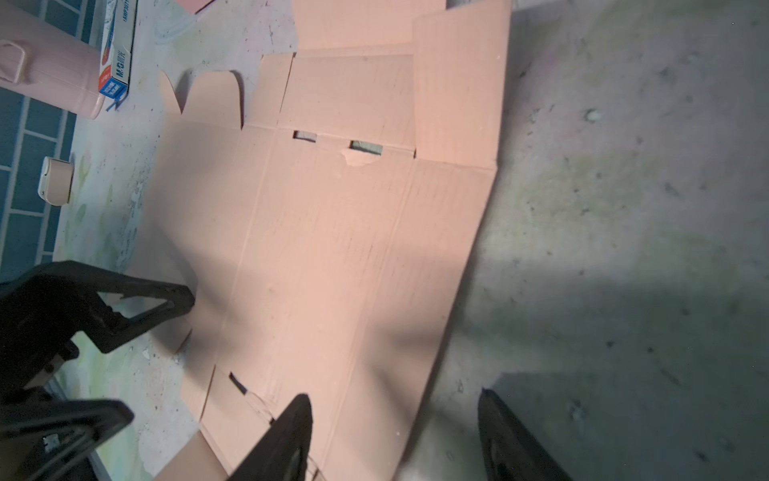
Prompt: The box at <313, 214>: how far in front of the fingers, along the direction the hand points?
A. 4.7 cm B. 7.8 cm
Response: B

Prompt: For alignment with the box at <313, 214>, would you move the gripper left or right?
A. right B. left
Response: B

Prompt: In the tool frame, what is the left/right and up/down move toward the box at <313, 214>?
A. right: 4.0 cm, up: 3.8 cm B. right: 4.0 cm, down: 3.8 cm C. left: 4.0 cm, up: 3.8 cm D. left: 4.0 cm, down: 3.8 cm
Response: C

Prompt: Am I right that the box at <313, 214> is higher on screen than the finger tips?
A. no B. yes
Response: B

